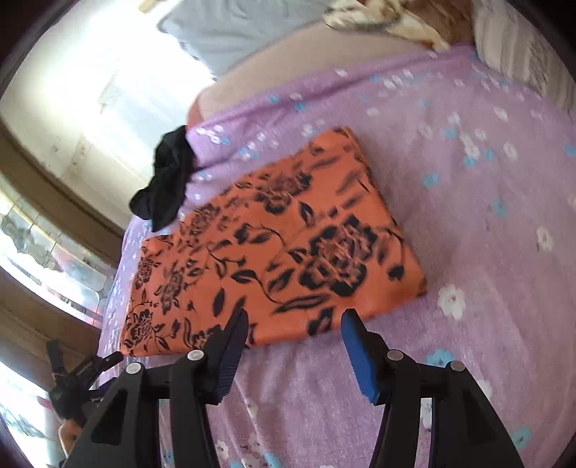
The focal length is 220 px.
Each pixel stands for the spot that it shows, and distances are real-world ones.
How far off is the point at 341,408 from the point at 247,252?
0.579 ft

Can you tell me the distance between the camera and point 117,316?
0.448 m

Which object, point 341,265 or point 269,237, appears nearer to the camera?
point 341,265

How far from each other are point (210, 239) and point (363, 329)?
258 mm

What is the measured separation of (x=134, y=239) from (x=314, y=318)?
784mm

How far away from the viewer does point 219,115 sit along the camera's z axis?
1.535 ft

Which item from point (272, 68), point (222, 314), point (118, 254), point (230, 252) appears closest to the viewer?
point (222, 314)

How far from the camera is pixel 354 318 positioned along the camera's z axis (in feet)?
0.336

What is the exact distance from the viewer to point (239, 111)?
45.2cm

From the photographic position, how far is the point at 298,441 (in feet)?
0.406

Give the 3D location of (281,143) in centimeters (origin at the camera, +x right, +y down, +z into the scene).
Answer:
(-2.0, -22.0, 40.3)

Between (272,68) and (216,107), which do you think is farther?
(216,107)

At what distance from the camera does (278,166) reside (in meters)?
0.312

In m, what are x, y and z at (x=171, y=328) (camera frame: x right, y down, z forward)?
(-0.152, 0.096, 0.239)

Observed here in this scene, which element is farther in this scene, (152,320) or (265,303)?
(152,320)

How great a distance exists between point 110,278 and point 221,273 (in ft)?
3.732

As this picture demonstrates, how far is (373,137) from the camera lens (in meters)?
0.263

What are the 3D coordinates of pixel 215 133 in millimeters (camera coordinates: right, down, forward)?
(-204, -320, 503)

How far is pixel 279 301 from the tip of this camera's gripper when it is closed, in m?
0.053

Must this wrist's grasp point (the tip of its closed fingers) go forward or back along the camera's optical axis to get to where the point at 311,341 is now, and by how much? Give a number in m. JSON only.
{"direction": "forward", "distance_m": 0.038}

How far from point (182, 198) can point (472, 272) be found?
2.014ft

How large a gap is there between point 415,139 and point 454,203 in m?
0.116

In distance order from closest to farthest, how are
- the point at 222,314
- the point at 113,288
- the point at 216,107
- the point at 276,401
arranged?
the point at 276,401 → the point at 222,314 → the point at 216,107 → the point at 113,288

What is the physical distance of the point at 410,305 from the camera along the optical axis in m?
0.140

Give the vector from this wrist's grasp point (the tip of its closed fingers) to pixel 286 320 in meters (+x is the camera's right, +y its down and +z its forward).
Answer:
(-0.005, 0.016, 0.038)

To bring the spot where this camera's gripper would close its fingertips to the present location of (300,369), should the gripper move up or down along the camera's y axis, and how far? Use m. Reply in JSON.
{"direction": "down", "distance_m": 0.056}

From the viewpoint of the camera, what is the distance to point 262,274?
0.682 ft
